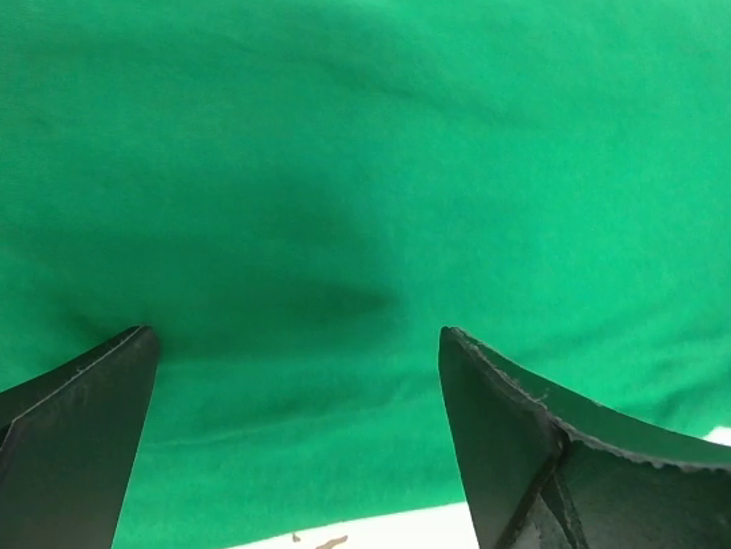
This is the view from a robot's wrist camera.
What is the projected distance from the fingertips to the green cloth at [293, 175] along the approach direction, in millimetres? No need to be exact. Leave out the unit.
29
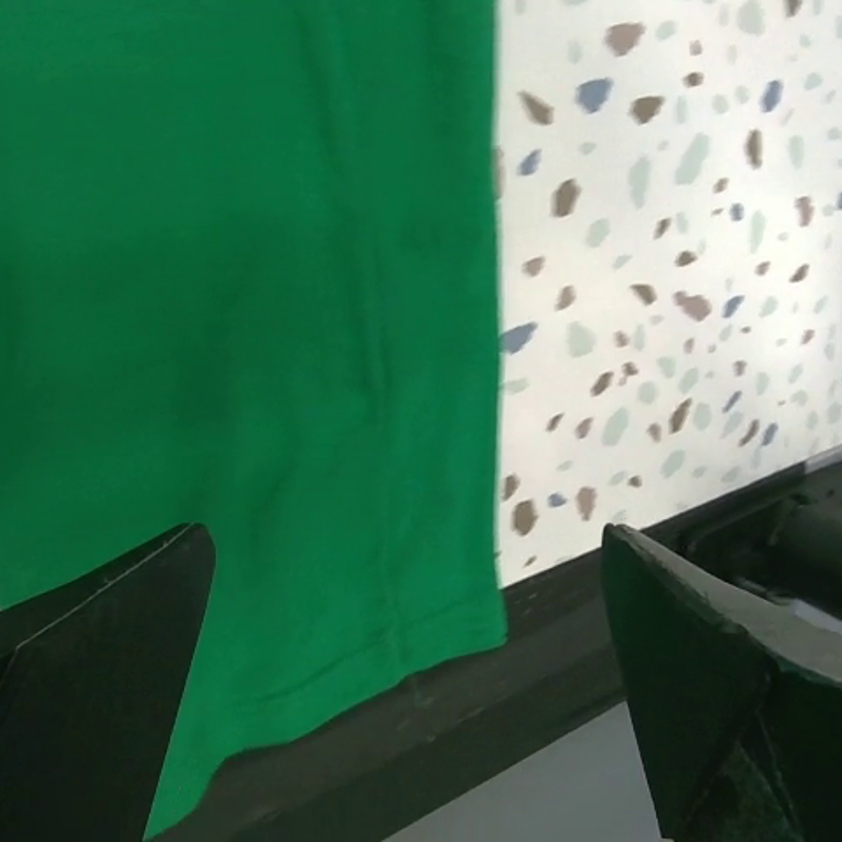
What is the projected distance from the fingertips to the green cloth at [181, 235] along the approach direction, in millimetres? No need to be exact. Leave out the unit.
90
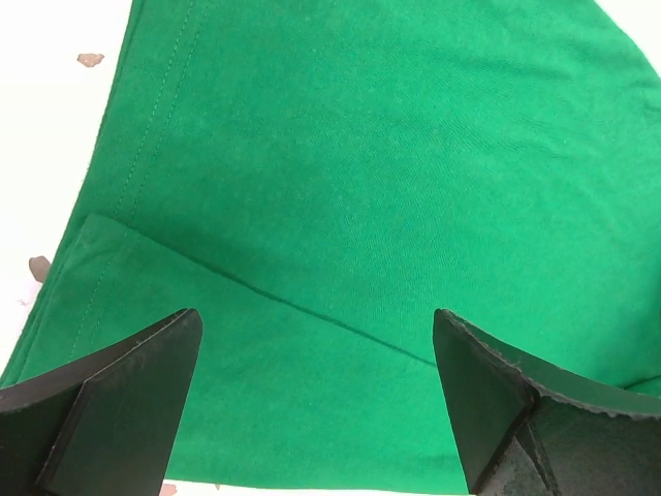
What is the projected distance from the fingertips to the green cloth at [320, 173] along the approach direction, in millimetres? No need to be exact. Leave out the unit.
80
